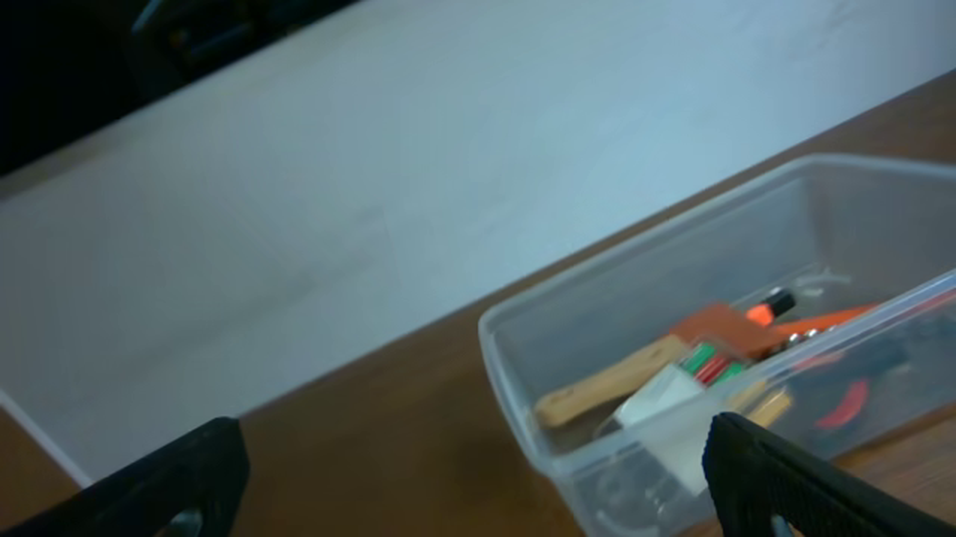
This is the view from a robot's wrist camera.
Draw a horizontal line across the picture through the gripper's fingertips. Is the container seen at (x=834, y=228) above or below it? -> Above
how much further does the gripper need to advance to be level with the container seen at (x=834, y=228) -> 30.4 centimetres
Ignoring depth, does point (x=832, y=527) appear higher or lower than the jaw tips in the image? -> Lower
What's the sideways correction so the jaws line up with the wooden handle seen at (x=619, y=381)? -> Right by 10.8 centimetres
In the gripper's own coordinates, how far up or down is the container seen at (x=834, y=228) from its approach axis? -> Down by 7.4 centimetres
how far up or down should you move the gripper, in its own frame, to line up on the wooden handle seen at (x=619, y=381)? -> Down by 17.1 centimetres
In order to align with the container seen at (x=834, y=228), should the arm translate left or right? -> Right
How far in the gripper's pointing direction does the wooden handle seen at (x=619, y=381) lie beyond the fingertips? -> 22.9 centimetres
